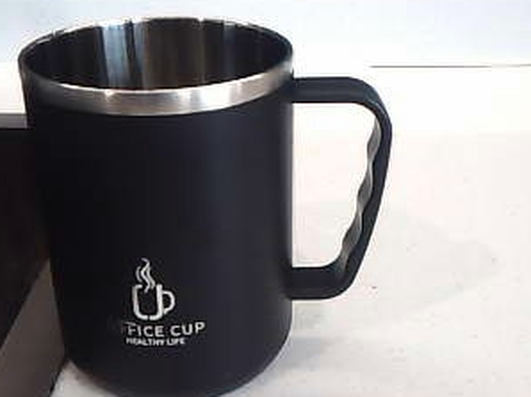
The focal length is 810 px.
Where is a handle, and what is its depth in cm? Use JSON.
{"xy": [312, 282], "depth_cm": 28.1}
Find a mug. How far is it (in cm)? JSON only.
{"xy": [159, 118], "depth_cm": 21.7}
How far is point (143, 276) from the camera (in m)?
0.240
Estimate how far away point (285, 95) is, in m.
0.240
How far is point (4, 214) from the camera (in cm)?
49.0
